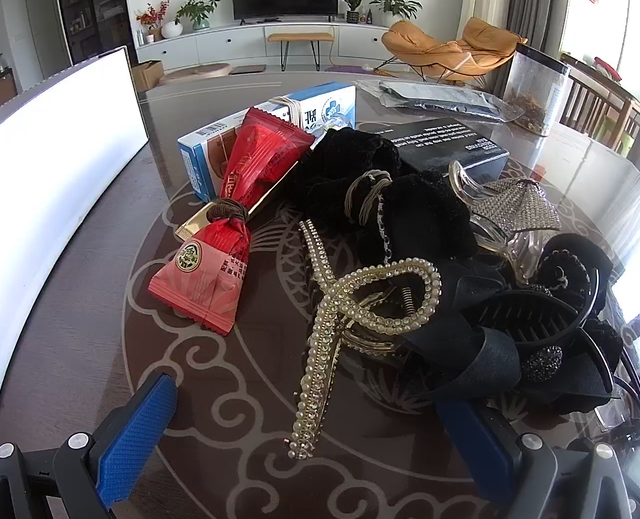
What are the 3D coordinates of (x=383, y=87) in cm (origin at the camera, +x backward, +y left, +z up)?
(-32.2, -7.8, 20.7)

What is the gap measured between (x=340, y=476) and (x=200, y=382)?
0.07m

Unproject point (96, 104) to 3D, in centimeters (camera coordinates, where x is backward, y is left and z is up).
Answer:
(-15.3, 15.2, 11.4)

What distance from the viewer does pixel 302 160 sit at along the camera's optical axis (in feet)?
0.54

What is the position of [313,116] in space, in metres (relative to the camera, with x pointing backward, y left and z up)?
(-0.202, 0.004, 0.102)

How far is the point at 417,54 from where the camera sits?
1435 mm

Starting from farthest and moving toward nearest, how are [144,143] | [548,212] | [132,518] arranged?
[144,143]
[548,212]
[132,518]

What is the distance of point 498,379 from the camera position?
7.8 cm

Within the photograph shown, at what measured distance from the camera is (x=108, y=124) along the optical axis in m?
0.17

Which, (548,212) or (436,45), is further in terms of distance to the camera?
(436,45)

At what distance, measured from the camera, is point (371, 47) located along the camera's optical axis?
2.08 m

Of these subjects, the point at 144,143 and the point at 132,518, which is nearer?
the point at 132,518

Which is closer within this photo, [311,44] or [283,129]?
[283,129]

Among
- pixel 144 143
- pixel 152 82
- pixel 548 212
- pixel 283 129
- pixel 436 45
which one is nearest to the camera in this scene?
pixel 548 212

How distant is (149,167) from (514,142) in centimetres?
37.0

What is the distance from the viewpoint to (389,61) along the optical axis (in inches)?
70.87

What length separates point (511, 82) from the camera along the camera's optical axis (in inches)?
12.37

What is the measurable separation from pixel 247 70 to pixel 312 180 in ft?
8.18

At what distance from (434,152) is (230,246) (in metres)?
0.13

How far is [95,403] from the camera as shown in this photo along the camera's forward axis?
0.316 ft

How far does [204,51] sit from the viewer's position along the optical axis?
207.4 centimetres

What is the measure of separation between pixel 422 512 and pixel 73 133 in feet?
0.88

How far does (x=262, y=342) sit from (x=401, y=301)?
58 millimetres
